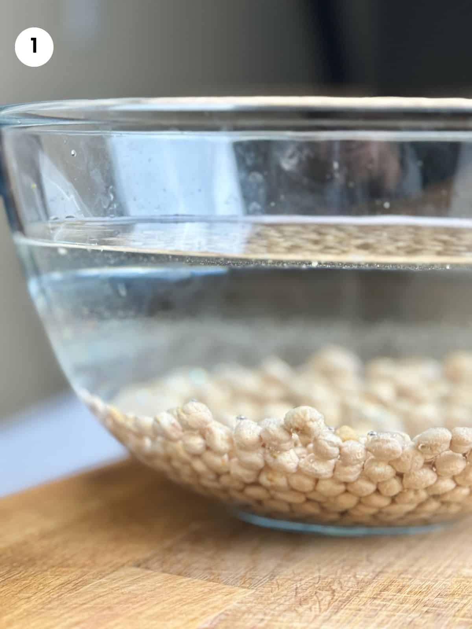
Q: Range to the bowl base?
A: 17.4 in
